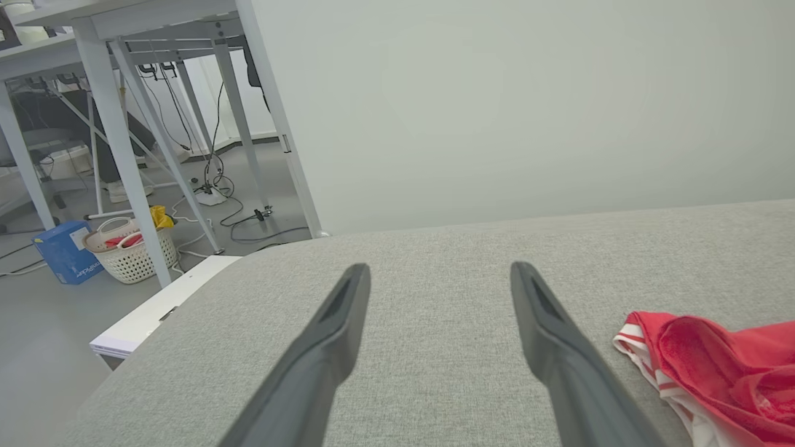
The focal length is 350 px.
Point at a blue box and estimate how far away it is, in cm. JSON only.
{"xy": [71, 260], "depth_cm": 130.6}
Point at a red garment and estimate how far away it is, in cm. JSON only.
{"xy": [790, 379], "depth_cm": 16.3}
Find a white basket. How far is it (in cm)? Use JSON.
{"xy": [126, 263], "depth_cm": 121.6}
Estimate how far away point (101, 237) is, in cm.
129.0
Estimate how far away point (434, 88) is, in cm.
58.7
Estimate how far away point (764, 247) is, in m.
0.323
